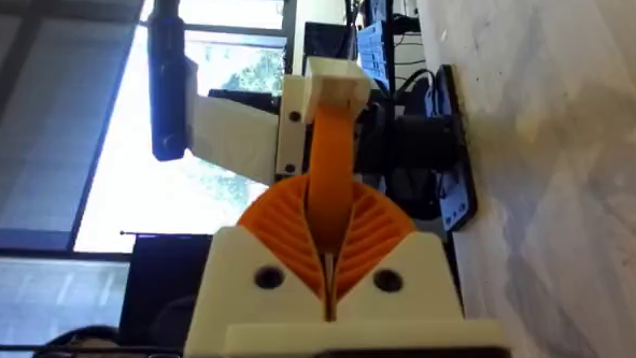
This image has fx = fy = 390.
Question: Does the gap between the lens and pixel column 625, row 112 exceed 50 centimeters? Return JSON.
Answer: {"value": false}

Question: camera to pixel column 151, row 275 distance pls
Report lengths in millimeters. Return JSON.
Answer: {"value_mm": 862}

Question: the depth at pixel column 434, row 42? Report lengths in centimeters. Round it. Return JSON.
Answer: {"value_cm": 54}

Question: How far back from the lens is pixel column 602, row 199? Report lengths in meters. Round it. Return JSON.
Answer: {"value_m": 0.24}

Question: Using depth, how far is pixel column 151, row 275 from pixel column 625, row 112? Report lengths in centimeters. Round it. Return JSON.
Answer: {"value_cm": 87}

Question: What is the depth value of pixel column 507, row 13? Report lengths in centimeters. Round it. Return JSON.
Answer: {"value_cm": 35}

